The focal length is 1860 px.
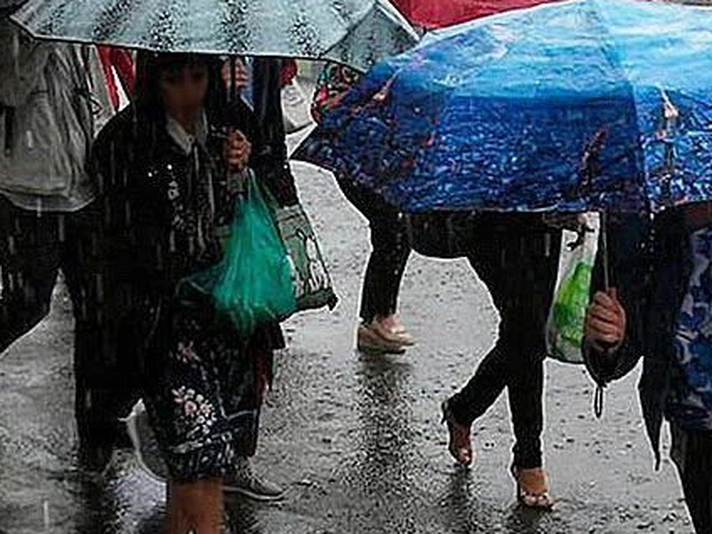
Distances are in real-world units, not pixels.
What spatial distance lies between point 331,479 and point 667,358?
3.14m

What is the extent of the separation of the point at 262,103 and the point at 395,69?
2.44 meters

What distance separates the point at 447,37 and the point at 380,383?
4508 mm

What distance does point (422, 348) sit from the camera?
932cm

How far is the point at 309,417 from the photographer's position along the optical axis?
8.00 m

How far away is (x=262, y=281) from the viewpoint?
214 inches

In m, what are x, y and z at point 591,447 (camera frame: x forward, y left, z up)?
(7.55, -0.96, -0.73)

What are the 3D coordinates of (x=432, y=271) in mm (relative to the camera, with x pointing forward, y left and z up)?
(11532, -474, -26)

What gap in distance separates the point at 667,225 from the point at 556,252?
98.1 inches

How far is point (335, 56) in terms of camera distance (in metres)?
5.13

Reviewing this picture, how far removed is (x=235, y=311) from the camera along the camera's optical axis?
5.38m

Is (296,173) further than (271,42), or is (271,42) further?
(296,173)

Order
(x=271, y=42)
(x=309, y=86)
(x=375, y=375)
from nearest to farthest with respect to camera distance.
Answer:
(x=271, y=42) → (x=375, y=375) → (x=309, y=86)

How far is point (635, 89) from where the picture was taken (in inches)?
145

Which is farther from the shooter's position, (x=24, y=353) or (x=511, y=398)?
(x=24, y=353)

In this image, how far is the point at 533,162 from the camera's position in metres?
3.73

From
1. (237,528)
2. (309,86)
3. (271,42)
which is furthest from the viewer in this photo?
(309,86)

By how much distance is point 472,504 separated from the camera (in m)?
6.71

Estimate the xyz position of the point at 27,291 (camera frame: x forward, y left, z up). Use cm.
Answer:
(712, 125, -9)

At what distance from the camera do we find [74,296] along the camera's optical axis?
23.1 feet

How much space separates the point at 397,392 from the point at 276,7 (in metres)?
3.46

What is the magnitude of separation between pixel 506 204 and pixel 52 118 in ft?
11.9
